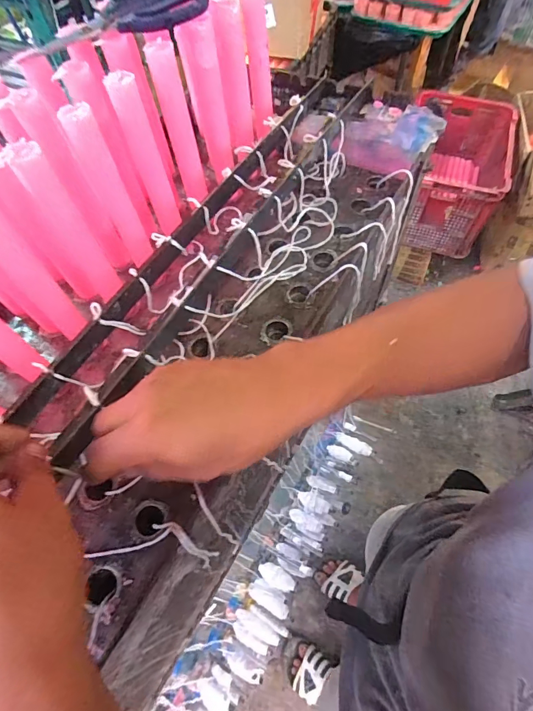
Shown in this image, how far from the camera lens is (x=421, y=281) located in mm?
1754

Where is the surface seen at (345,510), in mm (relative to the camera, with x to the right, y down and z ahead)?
(222, 439, 1102)

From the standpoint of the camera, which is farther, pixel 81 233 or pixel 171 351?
pixel 171 351

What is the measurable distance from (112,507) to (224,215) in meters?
0.345

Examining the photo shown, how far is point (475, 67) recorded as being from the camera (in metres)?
2.159

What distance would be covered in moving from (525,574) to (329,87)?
0.541m

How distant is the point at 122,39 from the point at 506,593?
0.524 metres

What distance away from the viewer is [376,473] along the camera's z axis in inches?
54.44

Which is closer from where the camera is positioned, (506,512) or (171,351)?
(506,512)

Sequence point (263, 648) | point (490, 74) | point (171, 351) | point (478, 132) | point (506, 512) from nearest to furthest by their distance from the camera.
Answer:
point (506, 512) < point (171, 351) < point (263, 648) < point (478, 132) < point (490, 74)

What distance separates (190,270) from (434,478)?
126.2 cm

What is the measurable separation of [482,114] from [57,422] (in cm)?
176.9

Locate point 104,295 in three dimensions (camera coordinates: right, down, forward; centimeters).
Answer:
(-16.0, -5.8, 38.7)

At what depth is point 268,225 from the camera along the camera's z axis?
466 mm

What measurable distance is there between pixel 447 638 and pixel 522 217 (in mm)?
1641

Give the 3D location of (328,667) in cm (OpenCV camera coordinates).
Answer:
(16.9, 85.2, 105.4)

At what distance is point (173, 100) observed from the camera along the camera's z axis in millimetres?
364

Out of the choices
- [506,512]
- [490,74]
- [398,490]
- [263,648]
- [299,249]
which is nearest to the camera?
[506,512]

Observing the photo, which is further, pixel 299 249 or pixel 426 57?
pixel 426 57

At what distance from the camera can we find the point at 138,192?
1.316 feet

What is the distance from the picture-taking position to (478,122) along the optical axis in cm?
149.7

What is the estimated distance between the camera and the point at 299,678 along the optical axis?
1079 mm

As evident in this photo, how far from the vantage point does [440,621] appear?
309 mm
